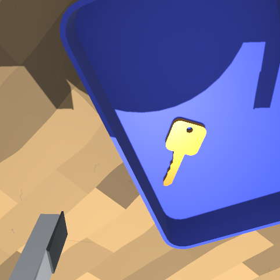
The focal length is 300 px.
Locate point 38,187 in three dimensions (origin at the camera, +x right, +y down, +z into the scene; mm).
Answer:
(-69, 32, 208)

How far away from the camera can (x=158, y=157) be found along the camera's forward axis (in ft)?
0.628

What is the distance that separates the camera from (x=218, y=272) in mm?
253

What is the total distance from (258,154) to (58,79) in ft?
0.427

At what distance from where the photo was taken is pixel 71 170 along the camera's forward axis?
0.658ft

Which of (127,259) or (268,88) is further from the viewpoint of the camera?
(127,259)

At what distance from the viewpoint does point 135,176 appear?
17.3 centimetres

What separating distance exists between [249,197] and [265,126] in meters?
0.056

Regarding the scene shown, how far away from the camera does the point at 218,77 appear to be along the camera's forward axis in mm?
165

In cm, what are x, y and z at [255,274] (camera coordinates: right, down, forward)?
(9.9, 11.5, 25.4)

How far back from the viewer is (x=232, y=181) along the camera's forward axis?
201 millimetres

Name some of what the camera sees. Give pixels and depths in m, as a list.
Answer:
- key (182, 144): 0.182 m
- tray (214, 88): 0.168 m

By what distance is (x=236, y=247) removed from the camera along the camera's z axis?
23.7 centimetres

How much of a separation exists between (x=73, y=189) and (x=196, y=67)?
11.6cm

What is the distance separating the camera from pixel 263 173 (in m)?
0.197

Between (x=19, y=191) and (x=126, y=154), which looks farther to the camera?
(x=19, y=191)

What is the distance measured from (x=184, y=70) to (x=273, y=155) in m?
0.082
